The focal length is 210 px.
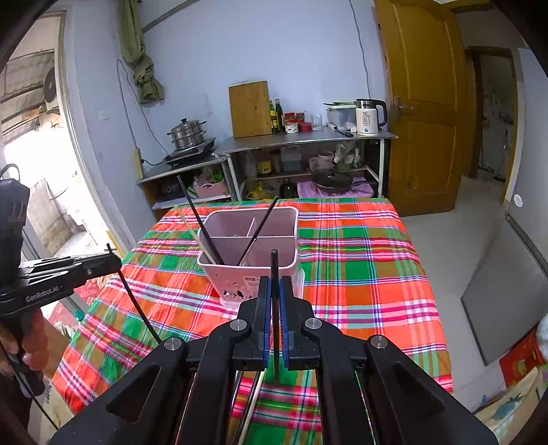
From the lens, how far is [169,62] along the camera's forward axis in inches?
47.00

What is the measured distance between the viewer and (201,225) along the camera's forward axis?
1.034 feet

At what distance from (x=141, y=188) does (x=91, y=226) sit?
0.85 m

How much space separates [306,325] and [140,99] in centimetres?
196.9

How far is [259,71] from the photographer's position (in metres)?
1.29

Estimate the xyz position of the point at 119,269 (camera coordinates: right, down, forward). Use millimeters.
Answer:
(-156, 41, 172)

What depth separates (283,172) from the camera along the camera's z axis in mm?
1639

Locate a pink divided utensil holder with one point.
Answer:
(255,284)

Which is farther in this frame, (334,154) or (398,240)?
(334,154)

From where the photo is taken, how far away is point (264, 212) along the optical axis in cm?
33.5

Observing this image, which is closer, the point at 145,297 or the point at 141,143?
the point at 145,297

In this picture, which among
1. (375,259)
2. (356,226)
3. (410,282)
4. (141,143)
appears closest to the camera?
(410,282)

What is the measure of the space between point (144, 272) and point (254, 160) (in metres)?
1.33

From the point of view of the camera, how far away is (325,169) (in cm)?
152.1

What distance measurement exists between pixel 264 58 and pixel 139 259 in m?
1.61

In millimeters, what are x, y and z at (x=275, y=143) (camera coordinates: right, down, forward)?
(21, -523, 1210)

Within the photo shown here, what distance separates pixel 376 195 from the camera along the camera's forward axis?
140.7 centimetres

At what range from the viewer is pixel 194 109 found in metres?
1.48
